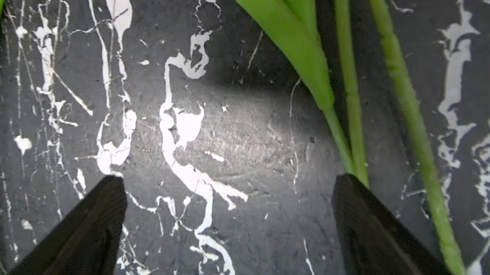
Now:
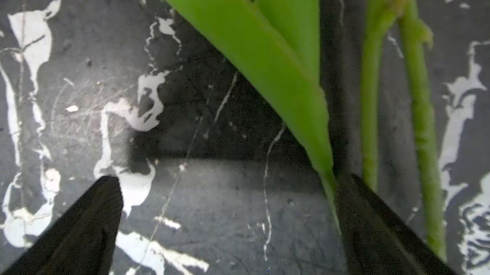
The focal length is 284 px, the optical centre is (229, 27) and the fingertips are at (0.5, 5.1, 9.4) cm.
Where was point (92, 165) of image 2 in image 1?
[159, 107]
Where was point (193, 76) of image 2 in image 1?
[230, 33]
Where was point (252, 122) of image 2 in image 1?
[277, 69]
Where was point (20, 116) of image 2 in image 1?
[111, 69]
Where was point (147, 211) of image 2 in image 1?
[199, 145]
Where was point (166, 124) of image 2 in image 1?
[211, 72]
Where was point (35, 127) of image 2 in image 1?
[120, 77]
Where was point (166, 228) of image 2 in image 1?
[213, 161]
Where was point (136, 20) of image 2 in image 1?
out of view
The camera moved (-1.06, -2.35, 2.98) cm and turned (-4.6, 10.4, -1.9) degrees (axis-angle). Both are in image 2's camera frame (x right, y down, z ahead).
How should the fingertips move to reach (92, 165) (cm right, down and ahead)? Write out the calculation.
In image 1: (159, 107)
Lens distortion: small
Corrected for the turn = (159, 107) rotated by (4.6, -10.4, 1.9) degrees = (101, 84)
Disparity in y = 84 - 165 = -81 px
Pixels from centre = 84 - 27 = 57 px
Depth = (focal length * move down - pixels from centre * move ahead) / disparity = (284 * (-2.35) - 57 * 2.98) / (-81) = (-667.4 - 169.86) / (-81) = -837.26 / (-81) = 10.3 cm
Right of the camera ~ -5.0 cm
Down from the camera ~ 4.7 cm
Offset = (right, down, depth) - fingertips = (-5.0, 4.7, 10.3) - (0.5, 5.1, 9.4) = (-5.5, -0.4, 0.9) cm
Between the fingers? no
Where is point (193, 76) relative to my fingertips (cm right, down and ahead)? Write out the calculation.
In image 1: (230, 33)
Lens distortion: small
Corrected for the turn = (230, 33) rotated by (4.6, -10.4, 1.9) degrees = (178, 9)
Disparity in y = 9 - 76 = -67 px
Pixels from centre = 9 - 27 = -18 px
Depth = (focal length * move down - pixels from centre * move ahead) / disparity = (284 * (-2.35) - (-18) * 2.98) / (-67) = (-667.4 - (-53.64)) / (-67) = -613.76 / (-67) = 9.2 cm
Right of the camera = (x - centre x) * depth / focal length = (193 - 229) * 9.2 / 284 = -1.2 cm
Down from the camera = (y - centre y) * depth / focal length = (76 - 27) * 9.2 / 284 = 1.6 cm
Offset = (right, down, depth) - fingertips = (-1.2, 1.6, 9.2) - (0.5, 5.1, 9.4) = (-1.7, -3.5, -0.2) cm
Between the fingers? no
